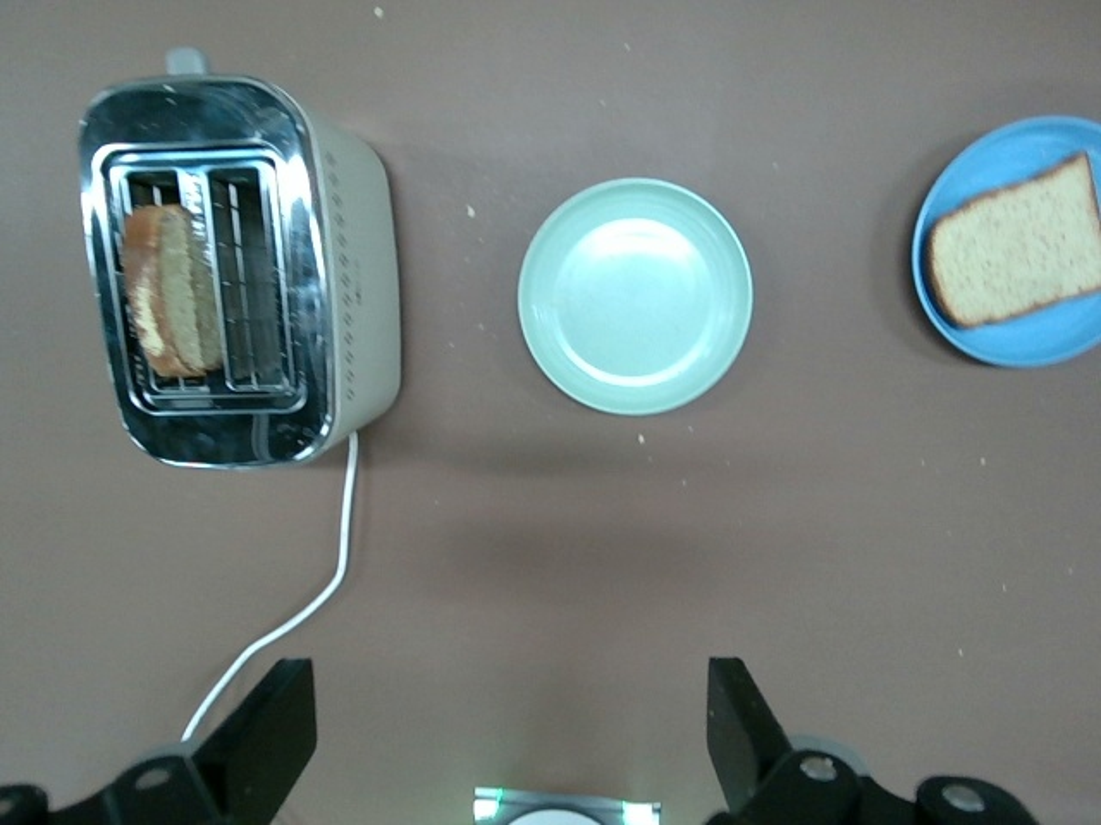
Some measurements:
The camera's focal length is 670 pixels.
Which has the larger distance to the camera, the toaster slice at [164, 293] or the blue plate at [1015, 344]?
The blue plate
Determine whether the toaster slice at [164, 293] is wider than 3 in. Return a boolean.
False
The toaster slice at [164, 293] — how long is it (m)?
0.101 m
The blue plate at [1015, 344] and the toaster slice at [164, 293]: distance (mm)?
653 mm
